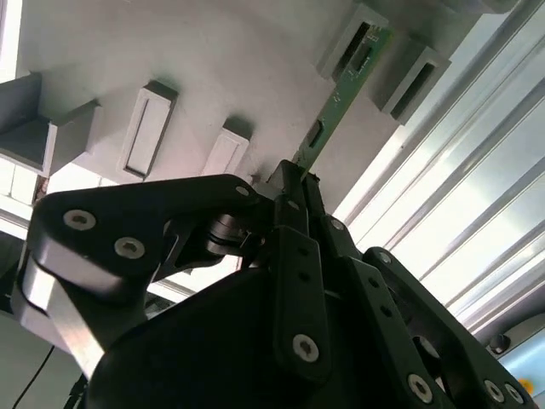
camera depth of the spot at (37, 168) (mm) = 176
camera depth of the grey holder block at (357, 38) (mm) = 153
camera depth of the spot at (530, 259) (mm) = 248
camera depth of the spot at (335, 255) (mm) = 108
camera depth of the spot at (398, 177) (mm) = 219
camera depth of the spot at (323, 128) (mm) = 148
